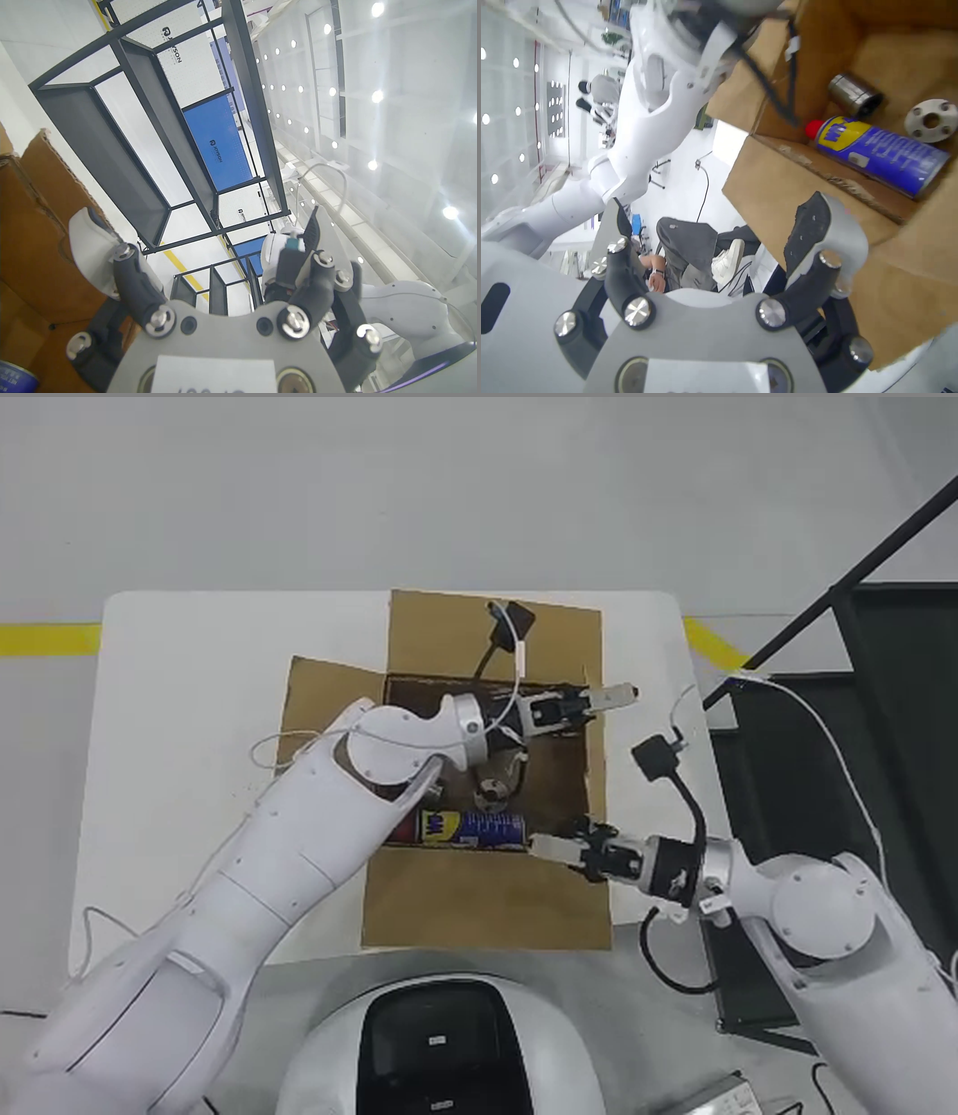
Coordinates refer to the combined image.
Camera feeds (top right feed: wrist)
Question: What's the depth of the spot at (561, 170) in this frame?
Answer: Somewhere near 5446 mm.

Question: Do you think the spot at (838, 53) or the spray can at (878, 159) is closer to the camera?
Answer: Closer: the spray can at (878, 159)

Question: How far into the scene is the box at (764, 179), counting from the camera?
Answer: The depth is 268 mm.

Question: What's the depth to the cylinder at (855, 92)?
Answer: Looks like 256 mm.

Question: Camera distance of the spot at (546, 137)?
Answer: I'd estimate 5247 mm.

Question: Relative to the camera, is the spot at (716, 280) nearer than the spot at (808, 291)?
Answer: no

Question: Along the viewing direction, how far away is the spot at (541, 164)?
Answer: The depth is 5337 mm.

